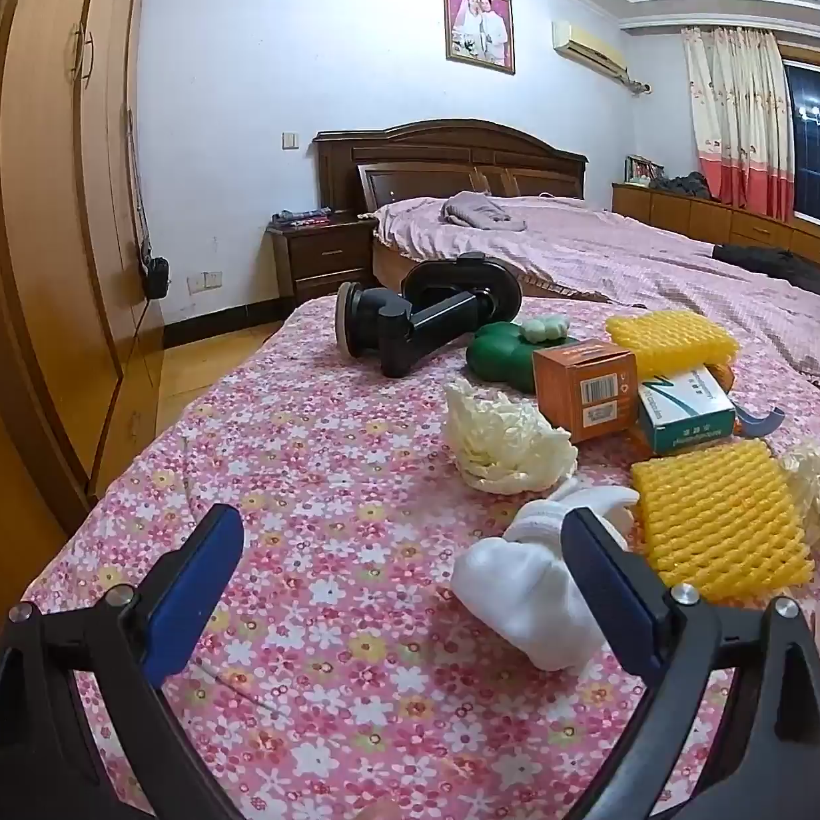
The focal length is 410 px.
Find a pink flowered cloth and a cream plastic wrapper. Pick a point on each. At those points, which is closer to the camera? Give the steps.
Pink flowered cloth: pixel (336, 683), depth ~ 11.2 cm
Cream plastic wrapper: pixel (507, 448), depth ~ 17.3 cm
Compare the depths: 11.2 < 17.3
Closer: pink flowered cloth
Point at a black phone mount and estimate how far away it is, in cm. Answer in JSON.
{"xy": [403, 328], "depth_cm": 28.3}
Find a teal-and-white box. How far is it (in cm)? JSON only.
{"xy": [684, 409], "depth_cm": 17.3}
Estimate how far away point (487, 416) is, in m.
0.181
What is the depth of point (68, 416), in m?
0.451
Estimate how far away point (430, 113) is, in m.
2.000
